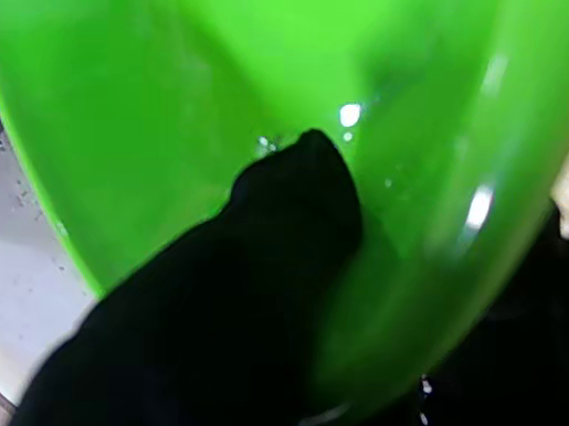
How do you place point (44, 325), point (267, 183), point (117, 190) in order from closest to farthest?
point (267, 183), point (117, 190), point (44, 325)

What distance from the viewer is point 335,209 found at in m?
0.089

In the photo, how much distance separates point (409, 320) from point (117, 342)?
3.3 centimetres

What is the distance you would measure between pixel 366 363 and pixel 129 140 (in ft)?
0.348

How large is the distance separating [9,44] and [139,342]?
125 millimetres

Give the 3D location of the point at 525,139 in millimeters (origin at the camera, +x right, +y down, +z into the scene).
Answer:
(24, -8, 59)

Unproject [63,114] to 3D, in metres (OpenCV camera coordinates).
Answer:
(-0.054, -0.024, 0.165)

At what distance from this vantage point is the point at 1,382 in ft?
2.155

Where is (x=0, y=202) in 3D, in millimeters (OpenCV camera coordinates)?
(-287, -9, 685)

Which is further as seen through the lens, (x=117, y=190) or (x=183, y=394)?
(x=117, y=190)

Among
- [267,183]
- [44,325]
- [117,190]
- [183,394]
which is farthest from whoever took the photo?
[44,325]

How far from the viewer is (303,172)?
0.304ft

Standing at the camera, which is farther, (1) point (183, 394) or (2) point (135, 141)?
(2) point (135, 141)

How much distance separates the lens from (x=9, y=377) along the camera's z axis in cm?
65.4

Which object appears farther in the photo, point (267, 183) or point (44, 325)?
point (44, 325)

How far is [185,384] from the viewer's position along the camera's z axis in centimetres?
6.4

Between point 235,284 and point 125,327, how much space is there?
1.3 centimetres

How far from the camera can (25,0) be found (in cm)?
16.5

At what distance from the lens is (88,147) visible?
0.163m

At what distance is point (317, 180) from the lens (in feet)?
0.301

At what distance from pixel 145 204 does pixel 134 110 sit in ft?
0.080

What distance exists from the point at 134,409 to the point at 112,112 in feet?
0.376

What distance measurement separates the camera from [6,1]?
6.51 inches
